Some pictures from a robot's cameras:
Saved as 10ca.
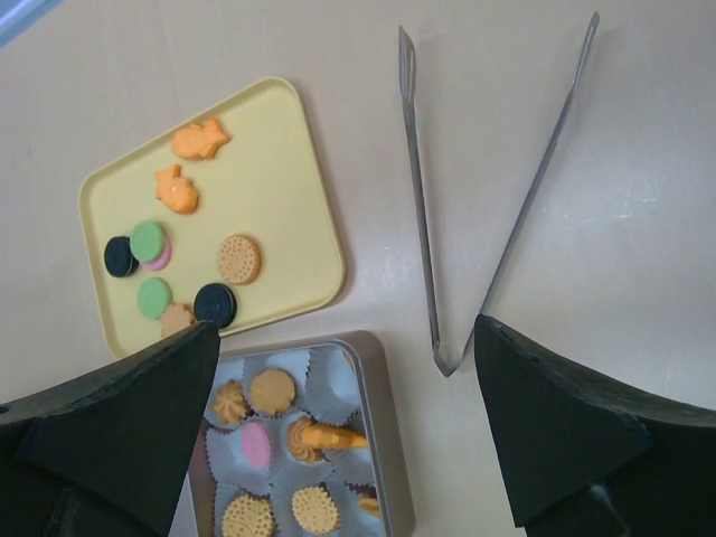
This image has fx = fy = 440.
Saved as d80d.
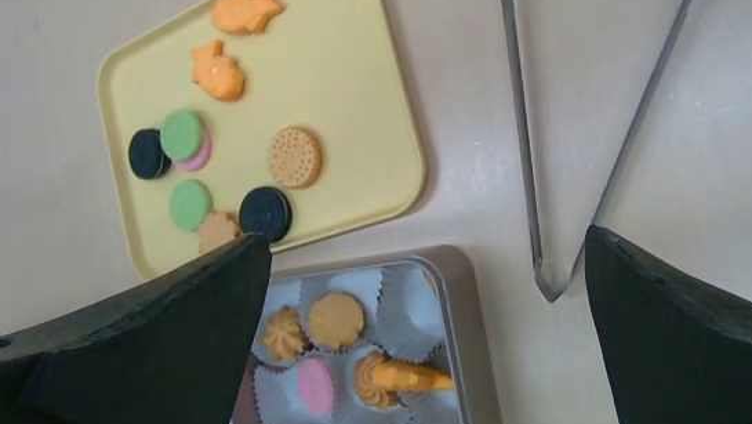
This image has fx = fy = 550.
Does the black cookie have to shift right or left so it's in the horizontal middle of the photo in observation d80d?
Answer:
right
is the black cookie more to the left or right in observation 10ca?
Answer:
left
